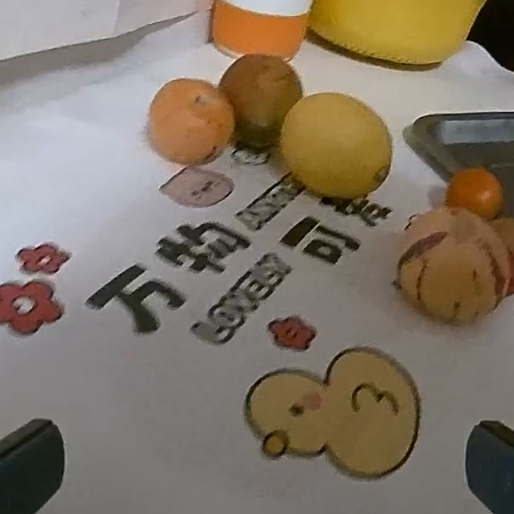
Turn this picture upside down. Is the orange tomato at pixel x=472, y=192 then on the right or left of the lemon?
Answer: Left.
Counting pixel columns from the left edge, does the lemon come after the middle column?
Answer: Yes.
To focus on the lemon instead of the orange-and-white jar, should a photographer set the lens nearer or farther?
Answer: Nearer.
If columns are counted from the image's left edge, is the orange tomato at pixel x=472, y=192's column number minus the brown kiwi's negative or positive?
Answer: Positive.
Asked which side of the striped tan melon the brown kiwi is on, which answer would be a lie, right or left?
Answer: Right.
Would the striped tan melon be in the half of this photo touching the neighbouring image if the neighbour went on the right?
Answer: Yes.
